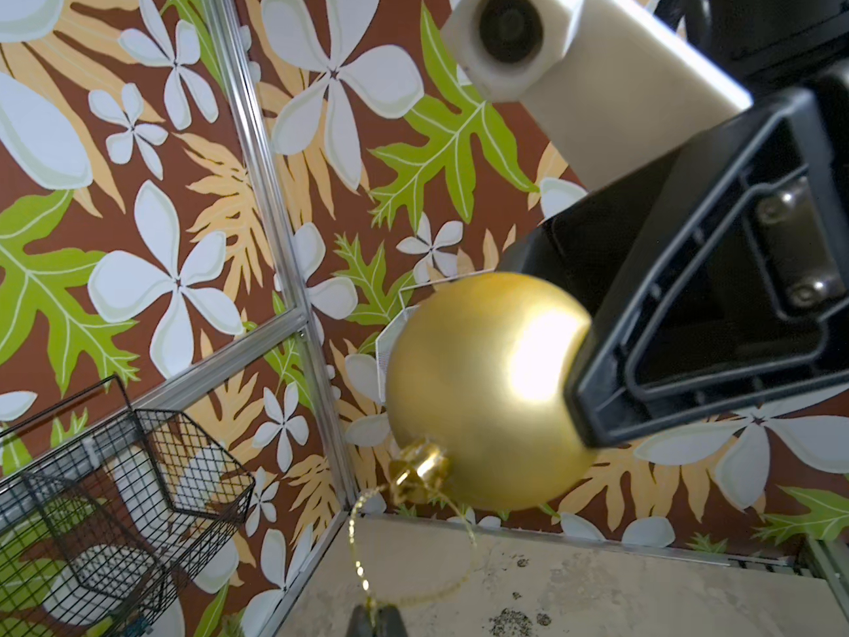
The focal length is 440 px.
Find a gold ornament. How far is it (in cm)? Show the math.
Pixel: (488, 343)
Edge pixels: (484, 274), (494, 509)
Apparent span = √((494 − 484)² + (509 − 274)²) = 235 px
Real span ≈ 5.2 cm
Distance = focal length × real span / apparent span = 440 × 5.2 / 235 = 9.7 cm
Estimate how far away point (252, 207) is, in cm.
70.3
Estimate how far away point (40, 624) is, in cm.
42.3
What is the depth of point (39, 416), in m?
0.391
